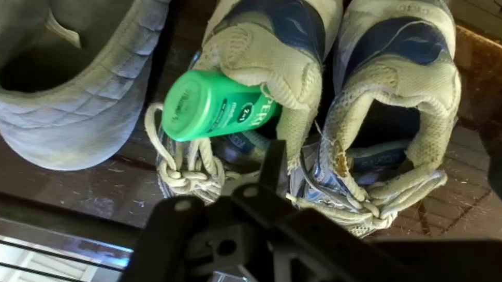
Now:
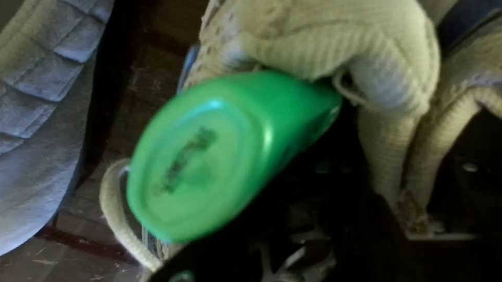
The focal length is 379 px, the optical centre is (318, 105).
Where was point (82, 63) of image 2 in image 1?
[148, 55]
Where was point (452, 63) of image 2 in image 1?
[356, 77]
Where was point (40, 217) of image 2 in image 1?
[119, 142]
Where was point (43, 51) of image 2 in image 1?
[131, 54]
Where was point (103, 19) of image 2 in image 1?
[160, 30]
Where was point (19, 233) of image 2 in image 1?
[107, 152]
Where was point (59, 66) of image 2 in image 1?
[137, 59]
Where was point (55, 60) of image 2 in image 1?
[136, 57]
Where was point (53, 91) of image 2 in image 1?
[134, 73]
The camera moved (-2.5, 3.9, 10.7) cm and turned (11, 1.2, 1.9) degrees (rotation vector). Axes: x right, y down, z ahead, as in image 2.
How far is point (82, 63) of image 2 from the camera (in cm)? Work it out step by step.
Match in image 1: (148, 55)
Lens distortion: small
Without the rotation = (148, 55) rotated by (-11, -1.2, -1.9) degrees = (139, 134)
Disparity in y = 134 - 63 = 71 px
Pixels from centre = 134 - 105 = 29 px
Depth = (focal length * move down - pixels from centre * move ahead) / disparity = (379 * 3.9 - 29 * 10.7) / 71 = (1478.1 - 310.3) / 71 = 1167.8 / 71 = 16.4 cm
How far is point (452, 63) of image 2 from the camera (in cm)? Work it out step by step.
Match in image 1: (356, 77)
Lens distortion: small
Without the rotation = (356, 77) rotated by (-11, -1.2, -1.9) degrees = (348, 149)
Disparity in x = 348 - 452 = -104 px
Pixels from centre = 348 - 318 = 30 px
Depth = (focal length * move right - pixels from centre * move ahead) / disparity = (379 * (-2.5) - 30 * 10.7) / (-104) = (-947.5 - 321) / (-104) = -1268.5 / (-104) = 12.2 cm
